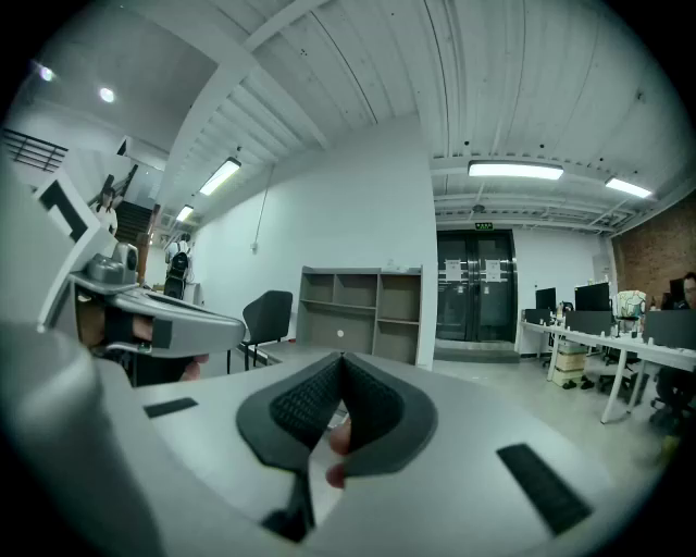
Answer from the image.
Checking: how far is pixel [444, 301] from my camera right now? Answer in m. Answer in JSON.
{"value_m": 3.15}

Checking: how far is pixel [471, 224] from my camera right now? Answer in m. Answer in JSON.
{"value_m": 2.74}

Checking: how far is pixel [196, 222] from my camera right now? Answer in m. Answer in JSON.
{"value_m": 3.38}

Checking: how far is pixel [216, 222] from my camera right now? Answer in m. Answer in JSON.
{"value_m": 2.73}

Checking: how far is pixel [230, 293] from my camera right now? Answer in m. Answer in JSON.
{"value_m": 2.04}

